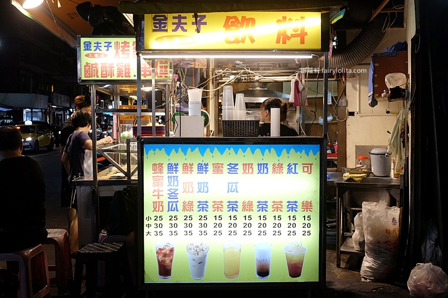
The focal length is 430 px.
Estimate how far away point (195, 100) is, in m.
3.144
